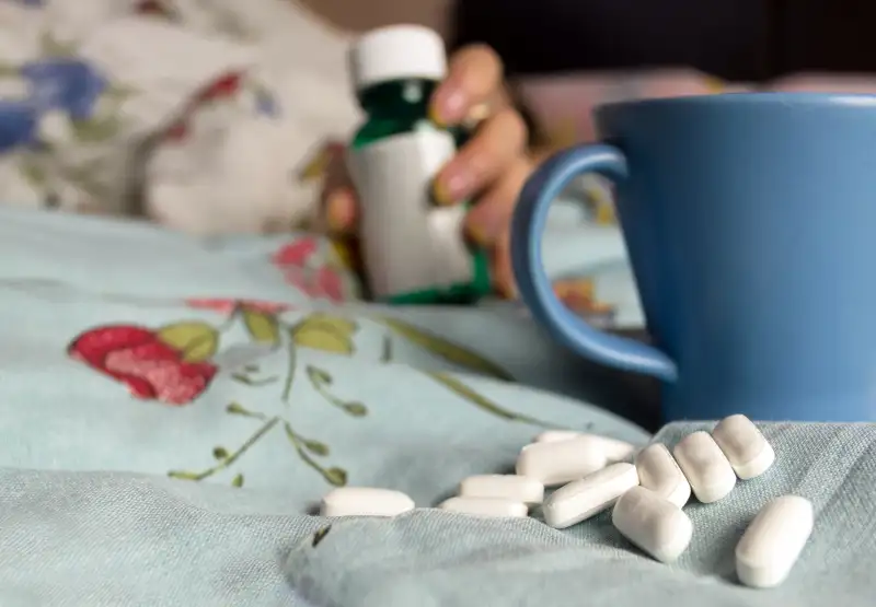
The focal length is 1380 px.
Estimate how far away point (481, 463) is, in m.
0.40
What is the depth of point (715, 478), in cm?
34.3
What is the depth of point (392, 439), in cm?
41.7
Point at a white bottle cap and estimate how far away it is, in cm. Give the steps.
Position in the image: (396, 56)
Edges: (349, 62), (444, 49)
Apparent size = sqrt((444 - 349)^2 + (62 - 49)^2) = 96 px
Physical size ≈ 3.7 cm
Distance from the camera = focal length * physical size / apparent size = 1380 * 3.7 / 96 = 53.2 cm
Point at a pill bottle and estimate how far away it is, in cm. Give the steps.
Position in the image: (406, 174)
Edges: (387, 27), (426, 303)
Apparent size = sqrt((426 - 387)^2 + (303 - 27)^2) = 279 px
Physical size ≈ 10.9 cm
Distance from the camera = focal length * physical size / apparent size = 1380 * 10.9 / 279 = 53.9 cm
